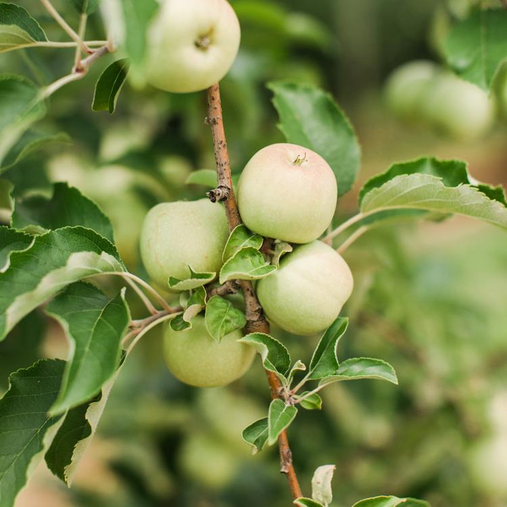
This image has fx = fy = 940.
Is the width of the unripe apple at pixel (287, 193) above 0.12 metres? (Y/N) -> N
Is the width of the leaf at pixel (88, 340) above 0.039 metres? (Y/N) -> Y
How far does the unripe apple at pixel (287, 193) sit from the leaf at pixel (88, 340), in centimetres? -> 15.5 centimetres
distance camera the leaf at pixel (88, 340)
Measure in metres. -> 0.563 metres
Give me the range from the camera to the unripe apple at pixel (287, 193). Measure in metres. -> 0.598 metres
